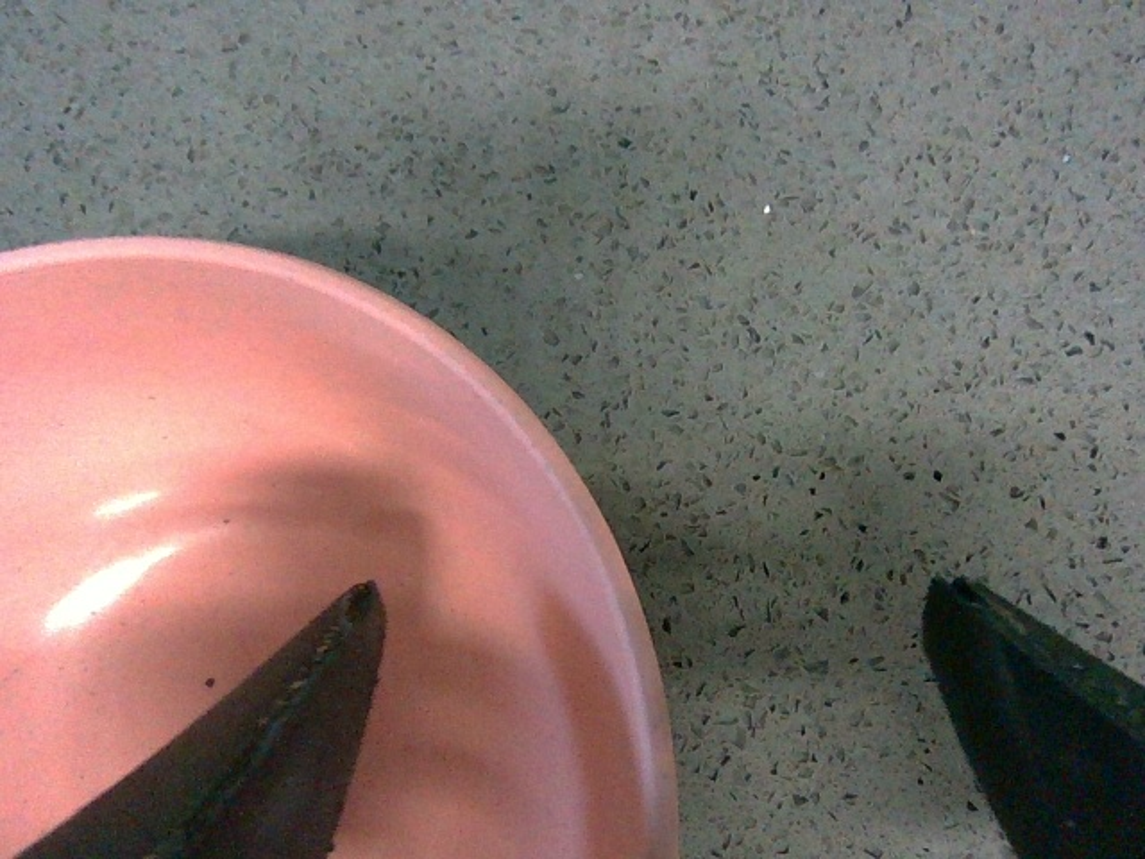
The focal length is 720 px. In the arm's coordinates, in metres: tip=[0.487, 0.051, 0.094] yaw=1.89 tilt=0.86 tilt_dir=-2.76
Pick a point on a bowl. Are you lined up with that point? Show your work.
Bowl: at (244, 437)
Where the gripper would land if lowered straight down: (629, 597)
Gap right in the picture ≈ -0.067 m
Gap up in the picture ≈ 0.029 m
Picture right, in the arm's axes = (cos(yaw), sin(yaw)) = (cos(1.89), sin(1.89)) = (-0.314, 0.949)
Picture up, in the arm's axes = (-sin(yaw), cos(yaw)) = (-0.949, -0.314)
Move = gap right · picture right + gap up · picture up = -0.067 · (-0.314, 0.949) + 0.029 · (-0.949, -0.314) = (-0.006, -0.073) m
Target = tip + move = (0.487, 0.051) + (-0.006, -0.073) = (0.481, -0.022) m
Distance to move = √((-0.006)² + (-0.073)²) = 0.073 m
Lined up (within 0.02 m)? 0.073 ≥ 0.02, so no
